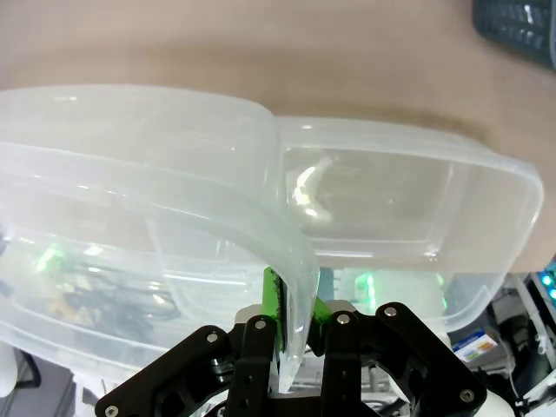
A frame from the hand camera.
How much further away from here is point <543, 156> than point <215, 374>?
6.8 inches
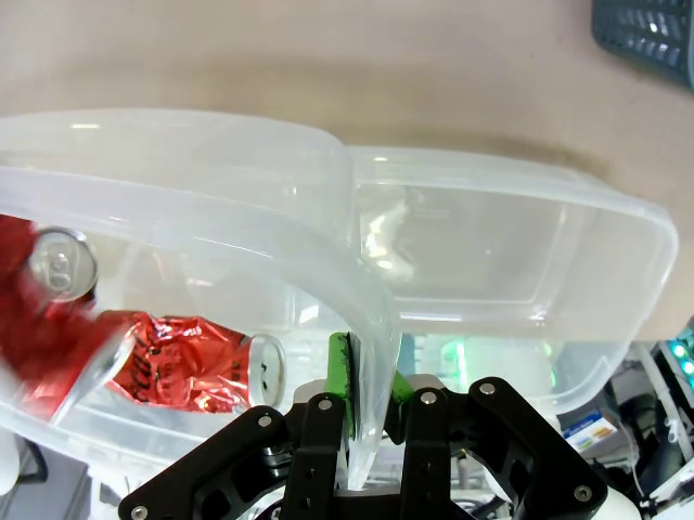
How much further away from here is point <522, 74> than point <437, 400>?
5.2 inches
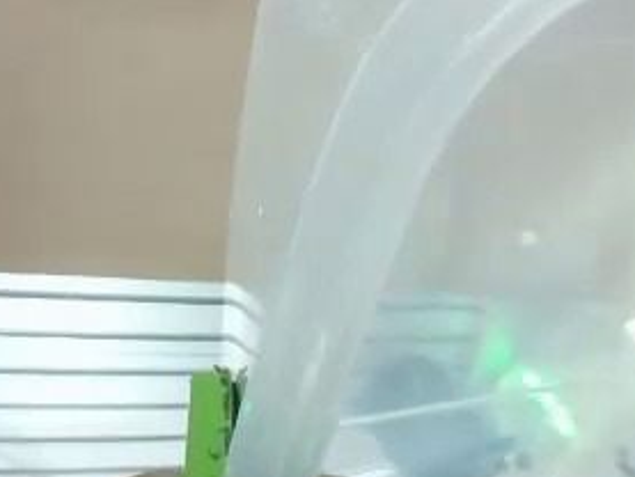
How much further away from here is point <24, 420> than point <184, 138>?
7.4 inches
